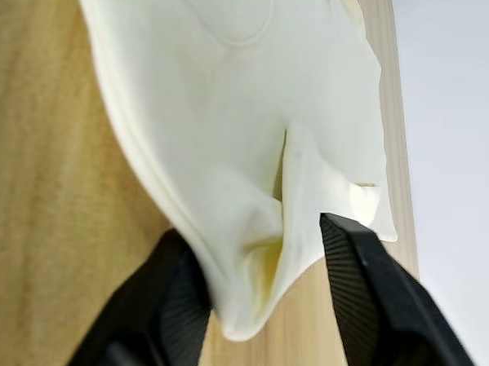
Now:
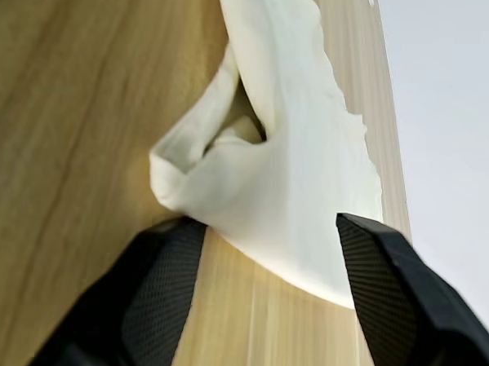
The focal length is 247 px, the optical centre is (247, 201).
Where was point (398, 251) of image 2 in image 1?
on the gripper
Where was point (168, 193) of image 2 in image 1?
moved
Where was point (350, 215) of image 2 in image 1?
on the gripper
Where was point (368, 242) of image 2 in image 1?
on the gripper
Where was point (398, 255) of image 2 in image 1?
on the gripper
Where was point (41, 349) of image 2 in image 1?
on the gripper
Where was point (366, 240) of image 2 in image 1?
on the gripper
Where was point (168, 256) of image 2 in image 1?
on the gripper
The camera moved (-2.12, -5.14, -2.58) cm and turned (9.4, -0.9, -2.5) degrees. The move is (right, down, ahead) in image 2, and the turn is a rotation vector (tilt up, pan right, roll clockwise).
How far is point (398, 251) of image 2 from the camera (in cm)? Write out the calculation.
In image 1: it moves with the camera, so can't triangulate
Depth ≈ 6.4 cm
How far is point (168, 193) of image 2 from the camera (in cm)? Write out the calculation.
In image 1: it moved, so can't triangulate
Depth ≈ 7.6 cm
